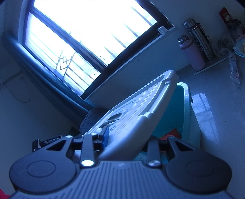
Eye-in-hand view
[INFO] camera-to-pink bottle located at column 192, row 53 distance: 16.5 in.
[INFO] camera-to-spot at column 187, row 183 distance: 1.4 in.
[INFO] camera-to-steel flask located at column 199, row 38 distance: 15.2 in.
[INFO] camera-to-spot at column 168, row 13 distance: 16.0 in.
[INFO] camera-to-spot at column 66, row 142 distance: 2.9 in.
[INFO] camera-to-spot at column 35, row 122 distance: 54.7 in.
